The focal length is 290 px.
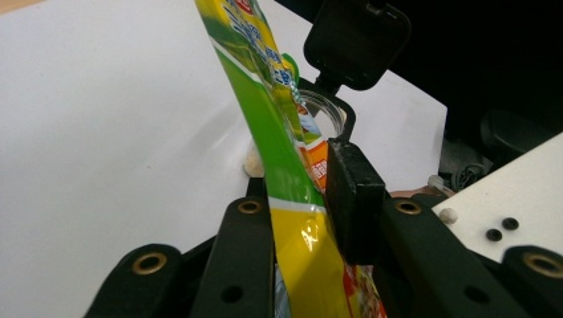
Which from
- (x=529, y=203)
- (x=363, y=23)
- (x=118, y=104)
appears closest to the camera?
(x=529, y=203)

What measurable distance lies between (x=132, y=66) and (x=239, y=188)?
18.2 cm

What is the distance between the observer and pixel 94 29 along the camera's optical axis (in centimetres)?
32.3

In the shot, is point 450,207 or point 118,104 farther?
point 118,104

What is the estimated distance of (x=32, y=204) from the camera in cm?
21.1

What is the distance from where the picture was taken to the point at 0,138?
22.8 centimetres

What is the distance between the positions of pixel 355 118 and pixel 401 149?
0.532ft

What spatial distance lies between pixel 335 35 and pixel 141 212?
21.7 cm

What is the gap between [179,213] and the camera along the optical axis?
24.3 centimetres

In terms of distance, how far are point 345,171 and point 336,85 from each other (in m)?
0.206

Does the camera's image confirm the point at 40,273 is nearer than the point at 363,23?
Yes

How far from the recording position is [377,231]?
3.04 inches

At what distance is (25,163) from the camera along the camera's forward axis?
224 mm

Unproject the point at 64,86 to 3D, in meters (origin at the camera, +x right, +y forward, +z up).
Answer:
(-0.207, 0.272, 0.069)

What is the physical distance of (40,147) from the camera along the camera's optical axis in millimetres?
235

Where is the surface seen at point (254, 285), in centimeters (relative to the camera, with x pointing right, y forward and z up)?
(-0.5, 5.3, -2.3)

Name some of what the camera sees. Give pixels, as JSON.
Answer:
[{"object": "pouch", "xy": [292, 219]}]

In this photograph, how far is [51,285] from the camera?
7.44 inches
